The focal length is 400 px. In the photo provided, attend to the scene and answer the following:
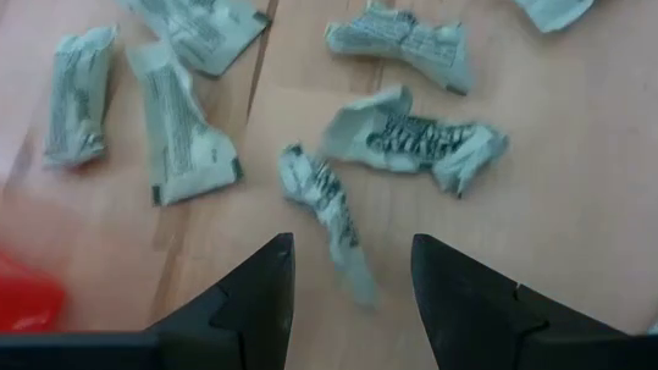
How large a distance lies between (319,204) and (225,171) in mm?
34

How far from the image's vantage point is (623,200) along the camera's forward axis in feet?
0.383

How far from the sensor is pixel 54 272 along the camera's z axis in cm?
13.1

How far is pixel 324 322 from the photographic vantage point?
0.387 ft

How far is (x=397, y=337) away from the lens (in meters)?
0.115

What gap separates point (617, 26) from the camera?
130 mm

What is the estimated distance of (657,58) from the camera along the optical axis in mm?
126

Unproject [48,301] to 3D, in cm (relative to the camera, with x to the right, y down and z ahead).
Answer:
(-8.8, 3.6, 12.0)

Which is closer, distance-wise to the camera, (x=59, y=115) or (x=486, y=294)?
(x=486, y=294)

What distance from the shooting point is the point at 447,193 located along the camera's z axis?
4.85 inches

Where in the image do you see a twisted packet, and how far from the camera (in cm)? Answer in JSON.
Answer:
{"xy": [325, 198], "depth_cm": 11.8}

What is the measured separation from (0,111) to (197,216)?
96 millimetres

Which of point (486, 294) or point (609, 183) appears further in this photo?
point (609, 183)

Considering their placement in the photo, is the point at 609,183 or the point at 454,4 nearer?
the point at 609,183

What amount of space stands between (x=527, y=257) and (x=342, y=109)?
0.070 m

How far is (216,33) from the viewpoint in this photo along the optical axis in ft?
0.471

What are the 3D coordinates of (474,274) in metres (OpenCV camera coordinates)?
(0.029, 0.018, 0.081)

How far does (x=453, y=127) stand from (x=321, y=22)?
6.2 cm
